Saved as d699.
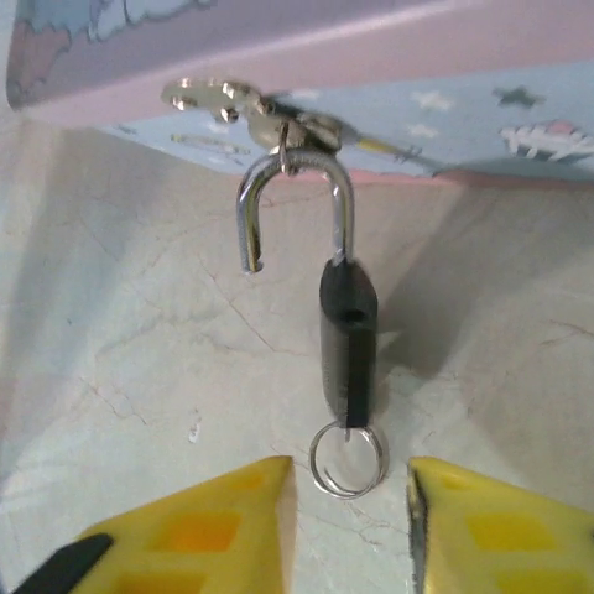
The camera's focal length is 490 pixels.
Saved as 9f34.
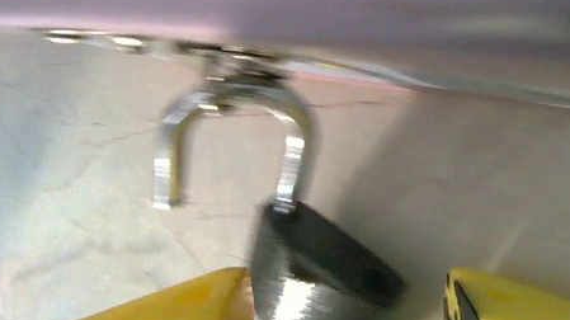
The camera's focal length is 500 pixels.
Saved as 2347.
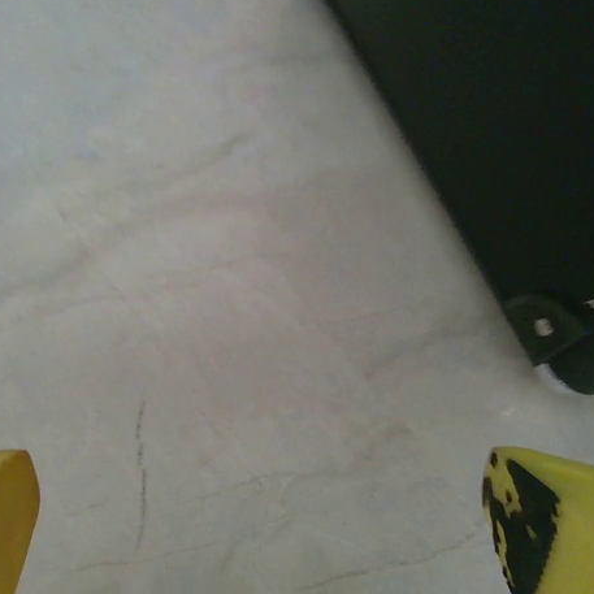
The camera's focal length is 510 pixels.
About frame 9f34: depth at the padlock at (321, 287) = 9 centimetres
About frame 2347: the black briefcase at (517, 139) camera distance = 17 centimetres
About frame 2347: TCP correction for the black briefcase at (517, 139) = Right: 9 centimetres, up: 4 centimetres
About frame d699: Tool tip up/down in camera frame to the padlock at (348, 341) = Up
